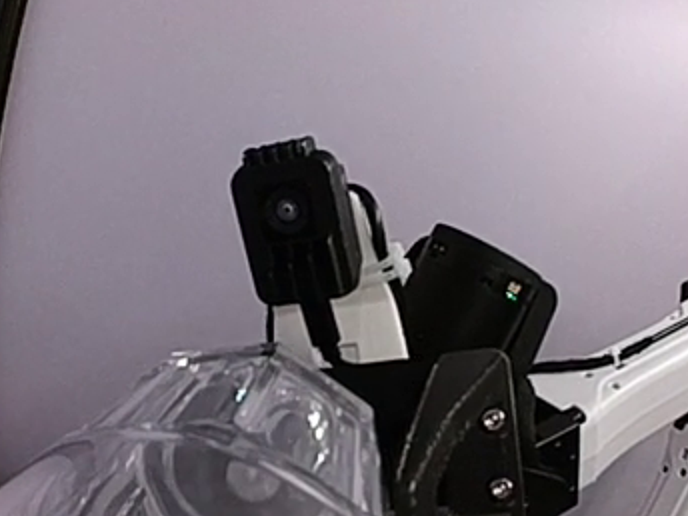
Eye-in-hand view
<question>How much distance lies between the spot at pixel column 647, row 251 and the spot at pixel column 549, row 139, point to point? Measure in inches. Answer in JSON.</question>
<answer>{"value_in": 6.1}</answer>
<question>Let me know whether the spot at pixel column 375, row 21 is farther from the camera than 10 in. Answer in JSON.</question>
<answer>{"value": true}</answer>
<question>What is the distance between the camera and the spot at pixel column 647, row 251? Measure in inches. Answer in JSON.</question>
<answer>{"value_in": 26.1}</answer>
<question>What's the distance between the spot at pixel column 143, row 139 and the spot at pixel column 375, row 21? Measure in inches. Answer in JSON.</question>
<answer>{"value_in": 10.8}</answer>
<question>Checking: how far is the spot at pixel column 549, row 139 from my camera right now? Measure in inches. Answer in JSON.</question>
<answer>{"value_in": 26.1}</answer>
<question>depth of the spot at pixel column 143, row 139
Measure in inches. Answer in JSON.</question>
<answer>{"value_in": 28.4}</answer>
